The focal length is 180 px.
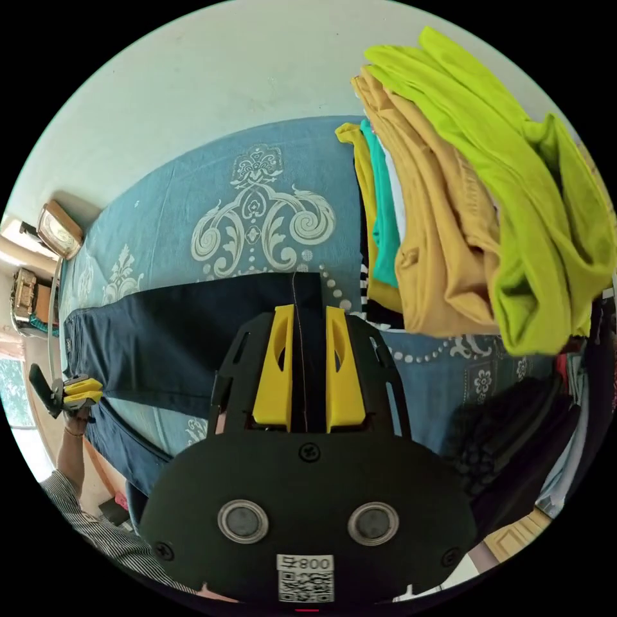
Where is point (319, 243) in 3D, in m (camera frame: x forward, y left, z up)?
(0.294, -0.014, 0.118)

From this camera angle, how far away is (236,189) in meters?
0.33

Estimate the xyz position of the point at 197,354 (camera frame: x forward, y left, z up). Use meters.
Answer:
(0.293, 0.211, -0.077)

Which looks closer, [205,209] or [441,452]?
[441,452]

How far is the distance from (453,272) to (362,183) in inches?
9.42

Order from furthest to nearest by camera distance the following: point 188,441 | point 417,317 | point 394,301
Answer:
point 188,441 > point 394,301 > point 417,317

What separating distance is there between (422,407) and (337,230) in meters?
0.33

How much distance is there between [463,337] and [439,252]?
0.884 feet

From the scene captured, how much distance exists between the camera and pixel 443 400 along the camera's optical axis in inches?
9.35

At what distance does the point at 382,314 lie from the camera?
23.8 cm

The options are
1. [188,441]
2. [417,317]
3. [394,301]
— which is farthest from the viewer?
[188,441]

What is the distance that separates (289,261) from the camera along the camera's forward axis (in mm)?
297

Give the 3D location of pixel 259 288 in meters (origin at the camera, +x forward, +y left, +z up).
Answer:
(0.293, 0.085, 0.041)

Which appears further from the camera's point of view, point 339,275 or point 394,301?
point 339,275

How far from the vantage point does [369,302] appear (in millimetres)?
251

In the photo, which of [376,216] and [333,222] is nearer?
[376,216]

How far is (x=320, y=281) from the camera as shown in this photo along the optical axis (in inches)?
11.06

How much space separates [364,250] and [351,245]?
27 mm

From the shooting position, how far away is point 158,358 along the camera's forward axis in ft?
1.01

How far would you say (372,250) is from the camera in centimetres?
21.9

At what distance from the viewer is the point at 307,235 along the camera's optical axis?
11.73 inches

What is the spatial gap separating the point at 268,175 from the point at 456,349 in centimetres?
50.9

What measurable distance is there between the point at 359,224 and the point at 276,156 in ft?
0.92
